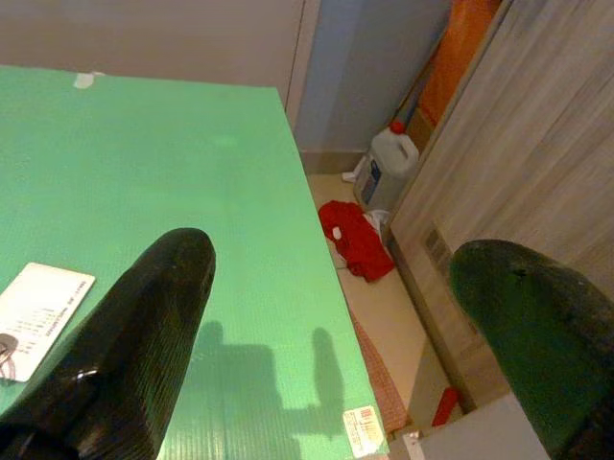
the red cloth at (361, 248) real width	11 cm
the red cloth at (361, 248) len	24 cm
true distance the red cloth at (361, 248) to the white plastic jug at (390, 163)	23 cm
